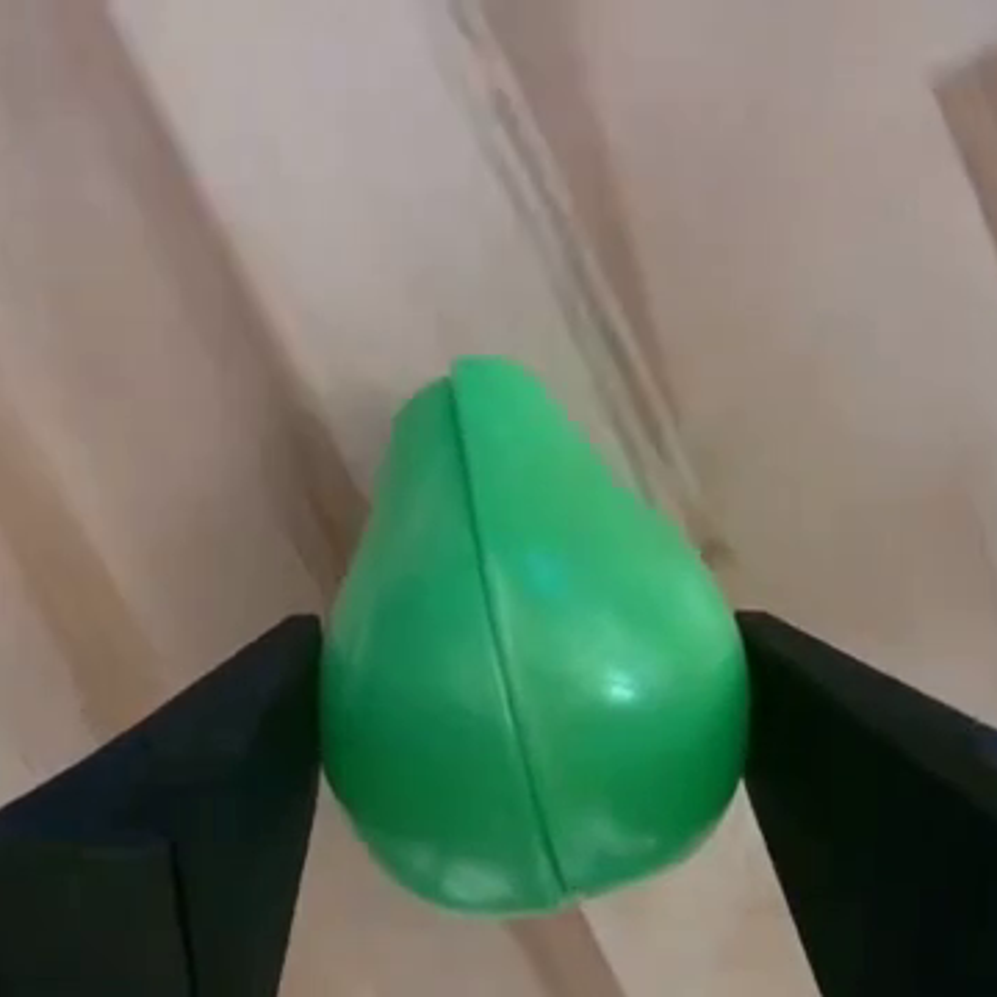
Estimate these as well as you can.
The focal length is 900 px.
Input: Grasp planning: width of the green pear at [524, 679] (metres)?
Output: 0.047
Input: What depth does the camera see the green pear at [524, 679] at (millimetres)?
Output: 83
